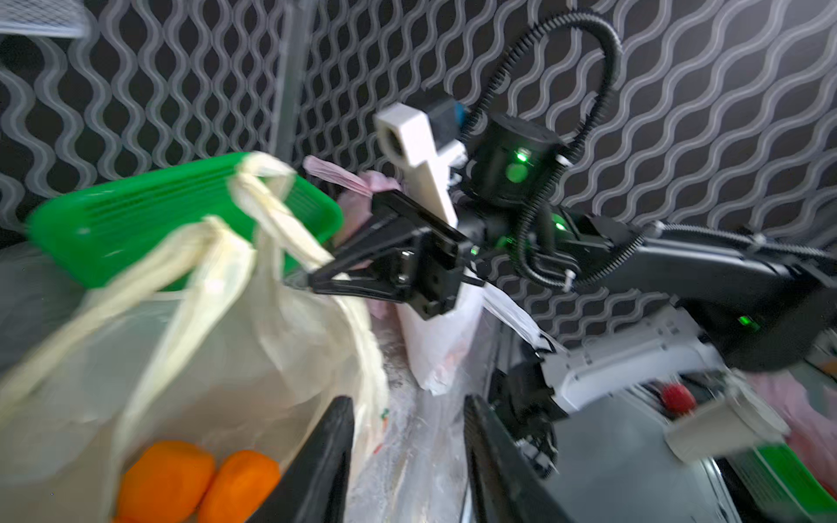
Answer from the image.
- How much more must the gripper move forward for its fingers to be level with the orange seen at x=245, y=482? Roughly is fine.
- 4 inches.
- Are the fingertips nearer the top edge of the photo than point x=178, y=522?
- Yes.
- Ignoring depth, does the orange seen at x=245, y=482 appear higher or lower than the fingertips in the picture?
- The orange seen at x=245, y=482 is lower in the picture.
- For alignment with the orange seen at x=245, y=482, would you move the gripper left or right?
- For the orange seen at x=245, y=482, it's left.
